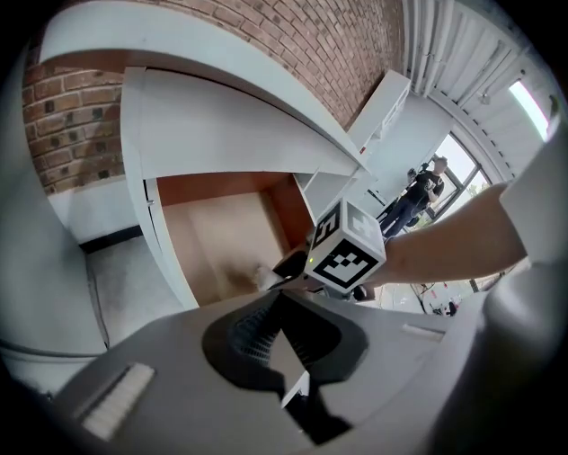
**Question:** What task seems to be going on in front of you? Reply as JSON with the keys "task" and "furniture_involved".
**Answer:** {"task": "putting something into or taking something out of an open drawer", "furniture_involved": "white cabinet with drawers"}

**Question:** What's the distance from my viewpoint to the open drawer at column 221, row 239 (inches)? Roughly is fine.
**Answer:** 10 inches

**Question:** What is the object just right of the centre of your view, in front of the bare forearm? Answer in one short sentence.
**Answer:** It is a white cube with black square marker patterns on its faces.

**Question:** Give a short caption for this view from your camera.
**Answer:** Reaching toward an open drawer by a brick wall

